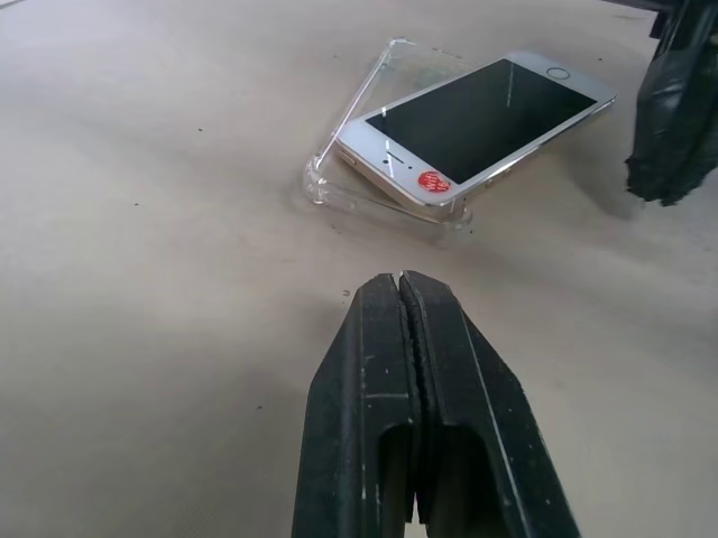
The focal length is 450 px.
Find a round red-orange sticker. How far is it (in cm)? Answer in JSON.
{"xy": [430, 179], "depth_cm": 15.1}
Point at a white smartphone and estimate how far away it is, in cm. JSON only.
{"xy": [460, 151], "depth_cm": 16.3}
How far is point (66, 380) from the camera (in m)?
0.104
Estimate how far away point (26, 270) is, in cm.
12.2
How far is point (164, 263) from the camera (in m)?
0.127
